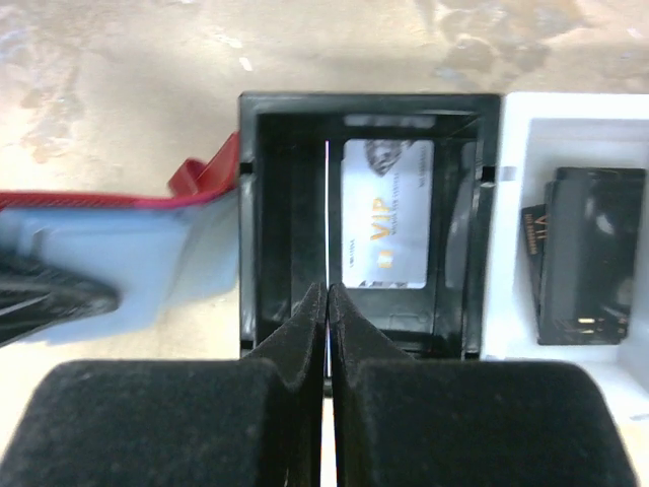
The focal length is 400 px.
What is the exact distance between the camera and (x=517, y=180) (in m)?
0.18

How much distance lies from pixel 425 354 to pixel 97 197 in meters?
0.21

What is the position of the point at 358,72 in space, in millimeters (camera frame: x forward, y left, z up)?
(249, -17, 111)

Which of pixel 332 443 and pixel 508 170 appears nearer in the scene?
pixel 332 443

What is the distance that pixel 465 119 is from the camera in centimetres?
18.3

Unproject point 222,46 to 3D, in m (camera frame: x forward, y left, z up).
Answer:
(0.256, 0.070, 0.131)

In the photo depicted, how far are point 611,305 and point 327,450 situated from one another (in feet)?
0.75

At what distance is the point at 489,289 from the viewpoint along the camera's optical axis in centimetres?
18.4

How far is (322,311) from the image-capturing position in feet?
0.38

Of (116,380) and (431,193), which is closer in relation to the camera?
(116,380)

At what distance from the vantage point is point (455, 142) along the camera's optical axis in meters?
0.21

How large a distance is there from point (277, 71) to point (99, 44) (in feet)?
0.41

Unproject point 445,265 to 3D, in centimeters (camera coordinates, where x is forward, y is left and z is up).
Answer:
(24.3, -7.0, -1.0)

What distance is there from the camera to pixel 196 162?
0.26m

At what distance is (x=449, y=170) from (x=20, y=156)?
29.8cm

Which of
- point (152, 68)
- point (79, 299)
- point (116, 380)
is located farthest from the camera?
point (152, 68)

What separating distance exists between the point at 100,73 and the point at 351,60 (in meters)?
0.17

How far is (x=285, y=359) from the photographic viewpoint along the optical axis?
0.08 meters

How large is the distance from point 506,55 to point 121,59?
24.9 centimetres

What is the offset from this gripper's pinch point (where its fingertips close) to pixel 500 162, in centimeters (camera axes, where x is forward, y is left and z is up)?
(2.6, -7.6, 5.4)

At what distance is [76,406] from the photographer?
3.2cm

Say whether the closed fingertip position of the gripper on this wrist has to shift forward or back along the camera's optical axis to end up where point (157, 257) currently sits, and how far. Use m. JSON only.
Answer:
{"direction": "forward", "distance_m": 0.034}

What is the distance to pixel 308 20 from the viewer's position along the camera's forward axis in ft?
0.81

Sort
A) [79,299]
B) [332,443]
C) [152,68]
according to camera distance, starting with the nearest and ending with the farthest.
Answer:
[332,443]
[79,299]
[152,68]

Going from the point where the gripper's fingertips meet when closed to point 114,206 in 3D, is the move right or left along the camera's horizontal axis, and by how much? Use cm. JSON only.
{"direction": "left", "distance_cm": 8.7}

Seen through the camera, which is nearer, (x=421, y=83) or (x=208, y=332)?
(x=421, y=83)

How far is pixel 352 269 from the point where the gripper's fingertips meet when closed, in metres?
0.11
